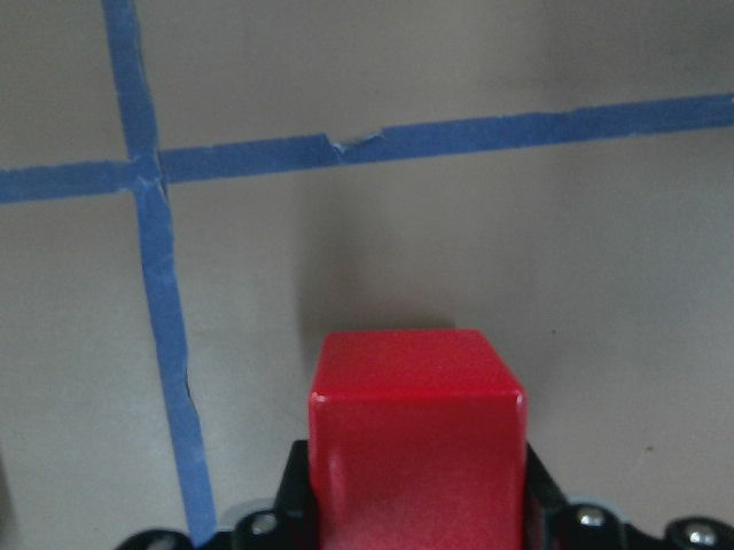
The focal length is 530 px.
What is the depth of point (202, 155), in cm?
15.9
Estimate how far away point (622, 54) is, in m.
0.159
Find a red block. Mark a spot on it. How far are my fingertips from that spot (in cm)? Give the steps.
Where the fingertips would meet: at (408, 466), depth: about 16.0 cm
Red block: at (416, 411), depth: about 11.8 cm
Ahead = object depth - fingertip depth = 11.8 - 16.0 = -4.2 cm
Right of the fingertips: about -0.1 cm
Down from the fingertips: about -2.7 cm
Straight-line distance = sqrt(ahead^2 + right^2 + down^2) = sqrt((-4.2)^2 + (-0.1)^2 + (-2.7)^2) = 5.0 cm
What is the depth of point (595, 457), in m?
0.181
